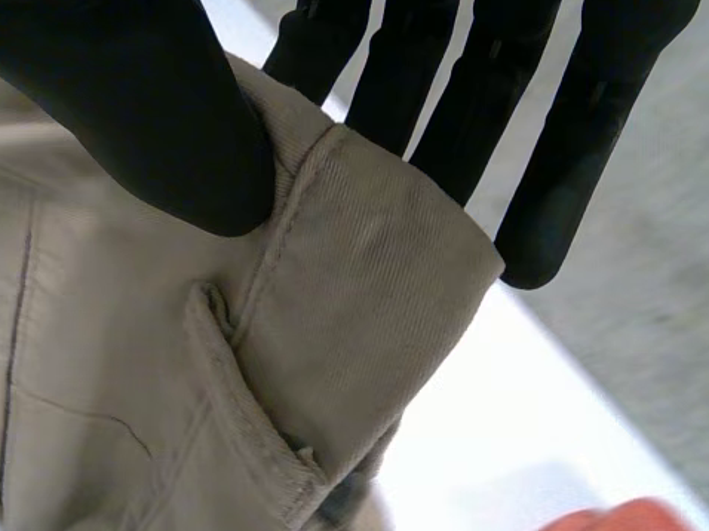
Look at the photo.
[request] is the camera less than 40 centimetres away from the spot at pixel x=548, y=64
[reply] nope
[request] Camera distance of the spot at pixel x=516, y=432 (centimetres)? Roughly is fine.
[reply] 49 centimetres
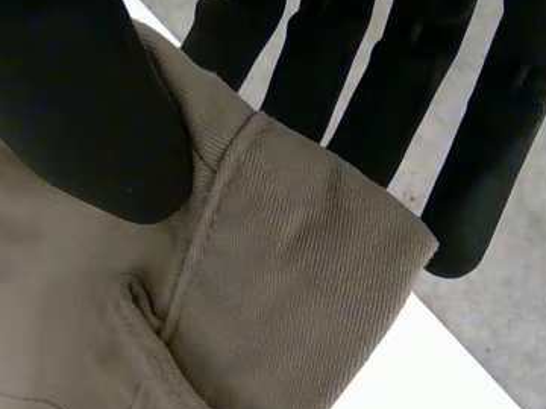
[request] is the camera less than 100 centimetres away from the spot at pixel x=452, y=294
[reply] yep
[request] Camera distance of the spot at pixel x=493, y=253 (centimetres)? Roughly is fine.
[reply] 67 centimetres
